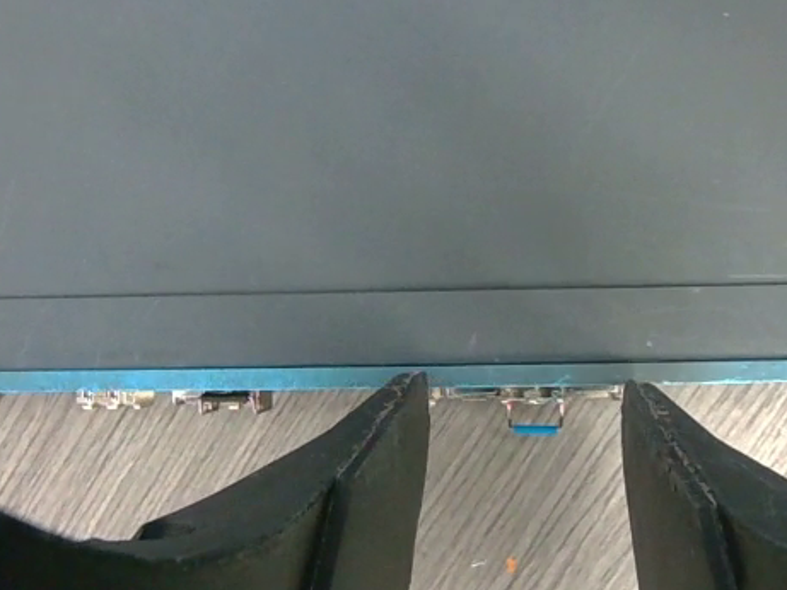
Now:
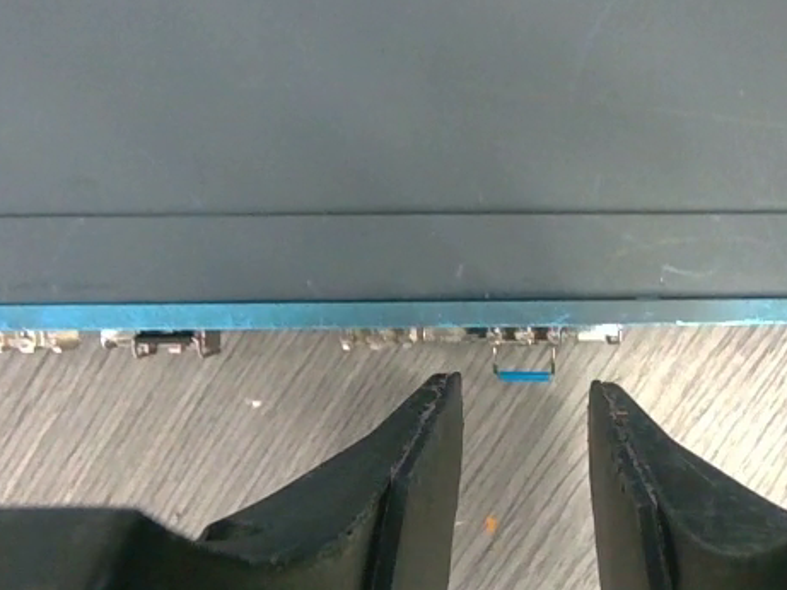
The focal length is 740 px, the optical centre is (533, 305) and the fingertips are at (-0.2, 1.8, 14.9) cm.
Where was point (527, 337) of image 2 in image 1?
[534, 395]
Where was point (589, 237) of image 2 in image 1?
[585, 309]
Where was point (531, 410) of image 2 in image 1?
[546, 460]
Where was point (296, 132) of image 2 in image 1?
[335, 222]
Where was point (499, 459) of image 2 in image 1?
[517, 505]
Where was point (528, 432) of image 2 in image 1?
[543, 480]
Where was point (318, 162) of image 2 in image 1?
[353, 247]
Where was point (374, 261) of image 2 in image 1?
[401, 332]
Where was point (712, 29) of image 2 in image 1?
[689, 127]
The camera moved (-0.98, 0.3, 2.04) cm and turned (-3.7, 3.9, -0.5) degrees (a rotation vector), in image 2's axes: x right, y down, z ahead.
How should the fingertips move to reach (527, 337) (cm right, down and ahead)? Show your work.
Match in image 1: (534, 395)
Lens distortion: small
Without the rotation = (534, 395) rotated by (3.7, -3.9, 0.5) degrees = (483, 347)
Shift in x = 483 − 527 = -44 px
Pixels from centre = 483 − 533 = -50 px
Depth = (focal length × move right − pixels from centre × move ahead) ÷ shift = (740 × (-0.98) − (-50) × 2.04) ÷ (-44) = (-725.2 − (-102)) ÷ (-44) = -623.2 ÷ (-44) = 14.2 cm
Right of the camera = (x − centre x) × depth ÷ focal length = (527 − 533) × 14.2 ÷ 740 = -0.1 cm
Down from the camera = (y − centre y) × depth ÷ focal length = (337 − 305) × 14.2 ÷ 740 = 0.6 cm
From the fingertips = (right, down, depth) − fingertips = (-0.1, 0.6, 14.2) − (-0.2, 1.8, 14.9) = (0.1, -1.2, -0.7) cm
Between the fingers? maybe
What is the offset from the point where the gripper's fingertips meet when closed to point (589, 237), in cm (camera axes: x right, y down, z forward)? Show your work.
Match in image 1: (585, 309)
Lens distortion: small
Without the rotation = (585, 309) rotated by (3.7, -3.9, 0.5) degrees = (535, 261)
Shift in x = 535 − 589 = -54 px
Pixels from centre = 535 − 533 = 2 px
Depth = (focal length × move right − pixels from centre × move ahead) ÷ shift = (740 × (-0.98) − 2 × 2.04) ÷ (-54) = (-725.2 − 4.08) ÷ (-54) = -729.28 ÷ (-54) = 13.5 cm
Right of the camera = (x − centre x) × depth ÷ focal length = (589 − 533) × 13.5 ÷ 740 = 1.0 cm
Down from the camera = (y − centre y) × depth ÷ focal length = (237 − 305) × 13.5 ÷ 740 = -1.2 cm
From the fingertips = (right, down, depth) − fingertips = (1.0, -1.2, 13.5) − (-0.2, 1.8, 14.9) = (1.2, -3.0, -1.4) cm
Between the fingers? no
